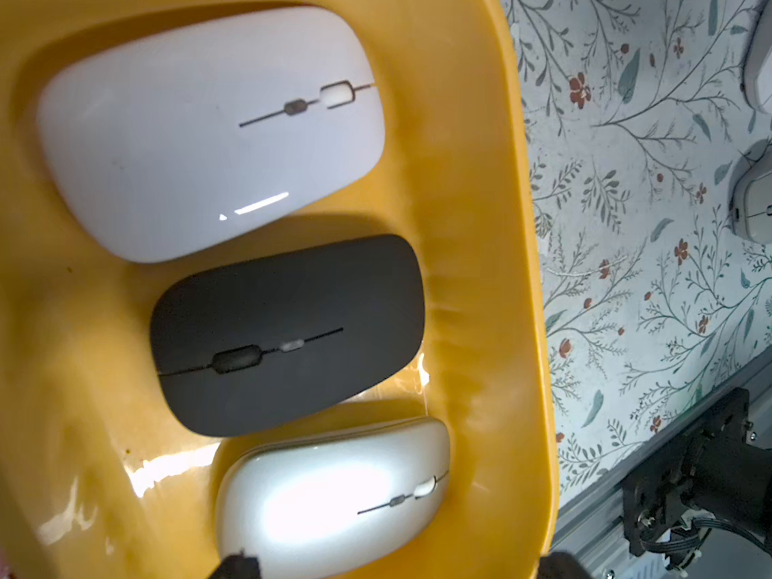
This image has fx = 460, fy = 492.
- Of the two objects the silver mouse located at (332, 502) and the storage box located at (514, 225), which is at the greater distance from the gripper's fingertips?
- the storage box
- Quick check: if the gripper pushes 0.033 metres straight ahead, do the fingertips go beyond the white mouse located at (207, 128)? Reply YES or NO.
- NO
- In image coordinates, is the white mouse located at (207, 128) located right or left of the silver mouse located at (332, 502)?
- left
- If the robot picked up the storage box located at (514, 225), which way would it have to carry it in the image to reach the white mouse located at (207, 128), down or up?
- up
